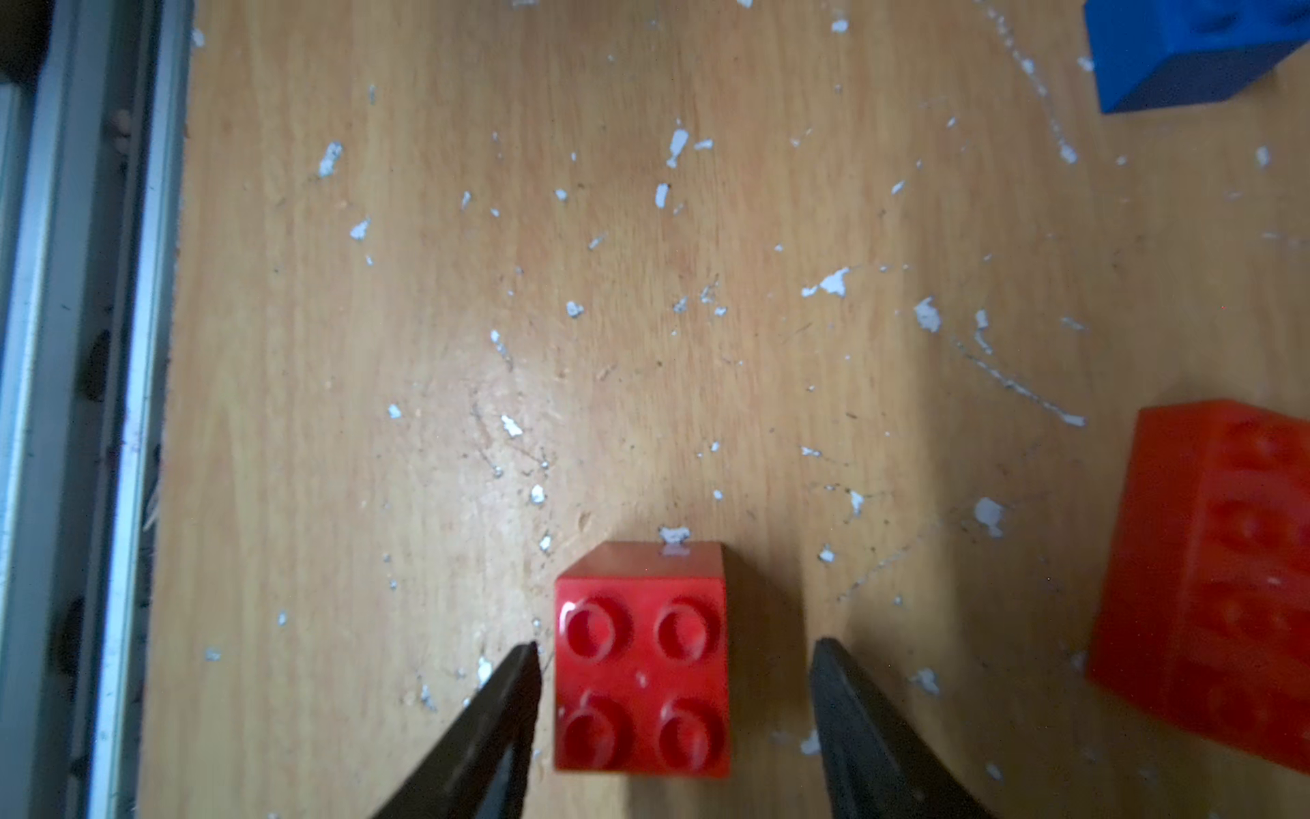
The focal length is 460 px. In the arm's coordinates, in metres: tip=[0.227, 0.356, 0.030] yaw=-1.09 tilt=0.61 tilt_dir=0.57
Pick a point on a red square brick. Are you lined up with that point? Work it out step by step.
Red square brick: at (641, 675)
Going straight down, the gripper lands at: (666, 667)
Error right in the picture ~ -0.003 m
Error up in the picture ~ 0.005 m
Picture right, in the arm's axes = (cos(yaw), sin(yaw)) = (cos(-1.09), sin(-1.09)) = (0.462, -0.887)
Picture up, in the arm's axes = (-sin(yaw), cos(yaw)) = (0.887, 0.462)
Move = error right * picture right + error up * picture up = -0.003 * (0.462, -0.887) + 0.005 * (0.887, 0.462) = (0.003, 0.005) m
Goal = tip + move = (0.227, 0.356) + (0.003, 0.005) = (0.230, 0.361) m
Length of the move = sqrt(0.003**2 + 0.005**2) = 0.006 m
Lined up (within 0.02 m)? 0.006 < 0.02, so yes
